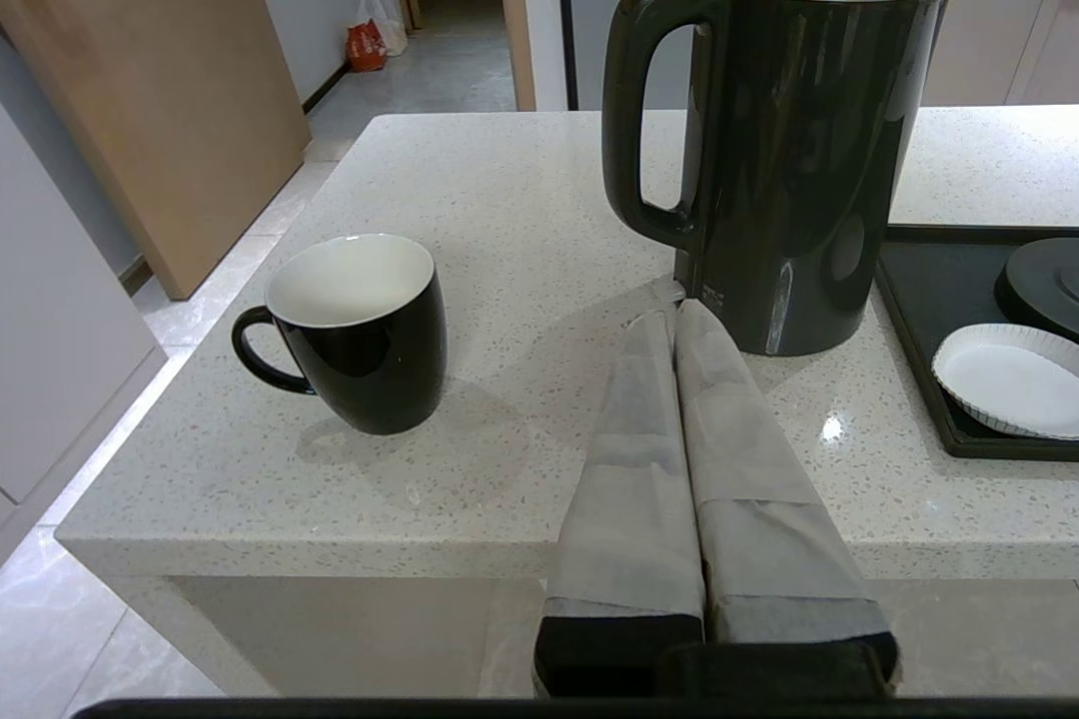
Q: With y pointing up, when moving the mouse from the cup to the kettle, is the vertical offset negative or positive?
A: positive
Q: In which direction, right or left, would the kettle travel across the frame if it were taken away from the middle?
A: right
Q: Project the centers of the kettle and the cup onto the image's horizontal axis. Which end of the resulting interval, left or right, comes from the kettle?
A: right
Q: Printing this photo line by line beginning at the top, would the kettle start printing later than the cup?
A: no
